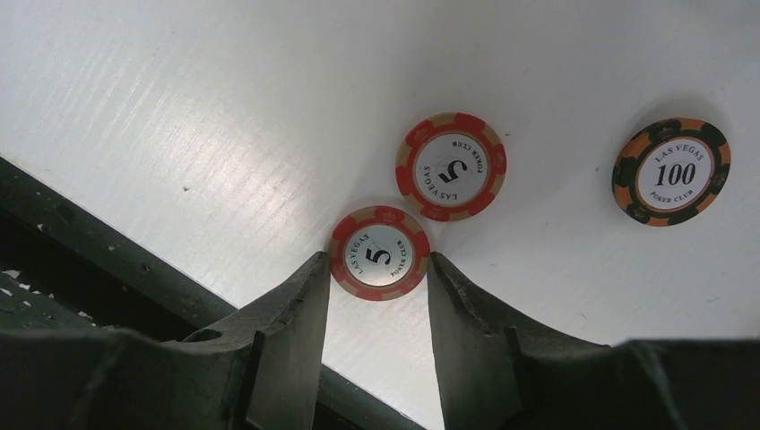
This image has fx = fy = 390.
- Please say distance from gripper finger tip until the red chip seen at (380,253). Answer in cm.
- 0.2 cm
